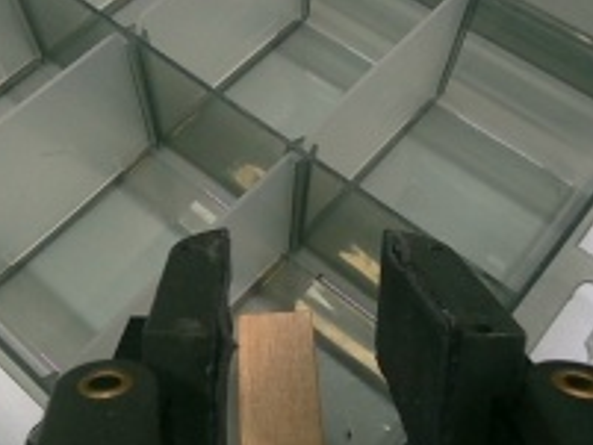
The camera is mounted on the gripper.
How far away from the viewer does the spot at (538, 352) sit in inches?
5.9
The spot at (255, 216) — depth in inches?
5.0
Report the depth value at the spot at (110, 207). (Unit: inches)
6.4
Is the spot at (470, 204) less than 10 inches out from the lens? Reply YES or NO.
YES
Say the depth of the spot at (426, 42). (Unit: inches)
5.9
